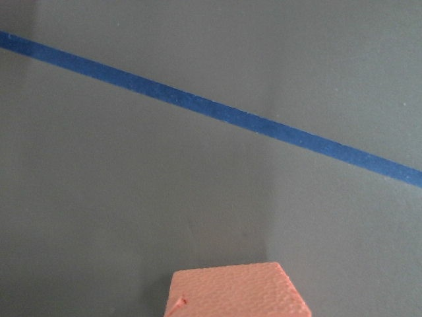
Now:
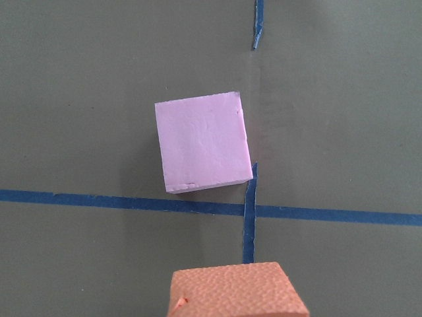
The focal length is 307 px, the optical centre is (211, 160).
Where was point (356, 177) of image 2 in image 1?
[128, 24]
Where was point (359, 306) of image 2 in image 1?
[73, 191]
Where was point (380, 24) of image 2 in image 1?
out of view
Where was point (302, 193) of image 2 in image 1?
[46, 26]
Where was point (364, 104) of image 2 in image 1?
out of view
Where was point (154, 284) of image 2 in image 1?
out of view
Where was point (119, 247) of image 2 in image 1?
out of view
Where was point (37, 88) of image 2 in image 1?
out of view
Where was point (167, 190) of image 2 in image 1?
out of view
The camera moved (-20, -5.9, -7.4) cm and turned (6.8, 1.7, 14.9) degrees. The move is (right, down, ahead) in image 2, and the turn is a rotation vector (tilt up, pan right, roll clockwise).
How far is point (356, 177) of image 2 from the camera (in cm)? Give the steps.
Match in image 1: (128, 24)
Lens distortion: small
Without the rotation = (128, 24) rotated by (-6.8, -1.7, -14.9) degrees = (95, 90)
Parallax in x = 95 - 356 = -261 px
Pixels from centre = 95 - 211 = -116 px
Depth = (focal length × move right - pixels from centre × move ahead) / parallax = (307 × (-20) - (-116) × (-7.4)) / (-261) = (-6140 - 858.4) / (-261) = -6998.4 / (-261) = 26.8 cm
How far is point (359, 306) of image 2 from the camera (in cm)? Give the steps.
Match in image 1: (73, 191)
Lens distortion: small
Without the rotation = (73, 191) rotated by (-6.8, -1.7, -14.9) degrees = (76, 266)
Parallax in x = 76 - 359 = -283 px
Pixels from centre = 76 - 211 = -135 px
Depth = (focal length × move right - pixels from centre × move ahead) / parallax = (307 × (-20) - (-135) × (-7.4)) / (-283) = (-6140 - 999) / (-283) = -7139 / (-283) = 25.2 cm
